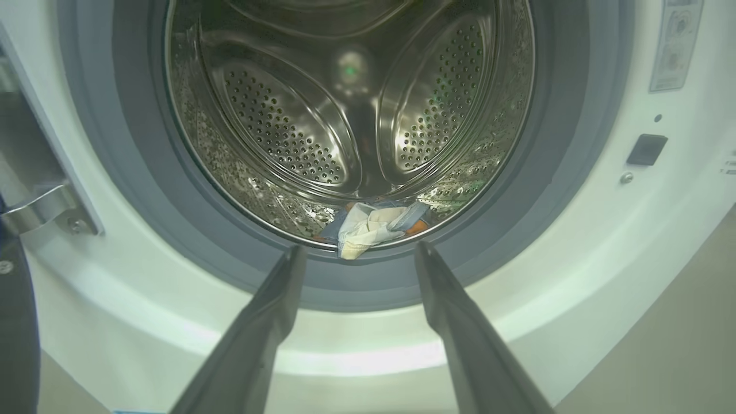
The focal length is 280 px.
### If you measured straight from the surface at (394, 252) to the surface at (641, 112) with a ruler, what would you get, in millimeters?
226 millimeters

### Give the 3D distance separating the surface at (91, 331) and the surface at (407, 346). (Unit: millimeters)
297 millimeters

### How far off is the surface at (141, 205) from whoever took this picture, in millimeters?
187 millimeters

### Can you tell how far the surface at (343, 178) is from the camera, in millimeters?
573 millimeters

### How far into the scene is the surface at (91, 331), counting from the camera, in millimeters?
229 millimeters

